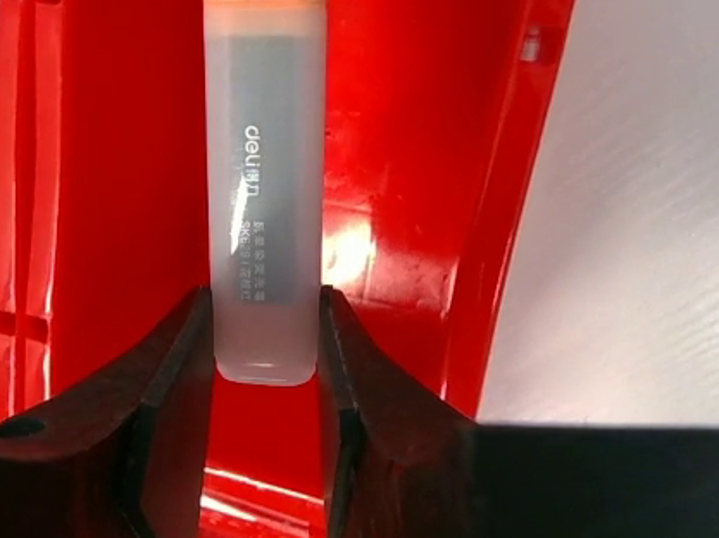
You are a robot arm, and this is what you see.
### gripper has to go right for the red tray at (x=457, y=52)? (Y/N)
Y

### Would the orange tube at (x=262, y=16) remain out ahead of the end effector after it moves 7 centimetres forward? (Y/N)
N

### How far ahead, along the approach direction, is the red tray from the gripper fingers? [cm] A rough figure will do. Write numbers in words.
nine centimetres

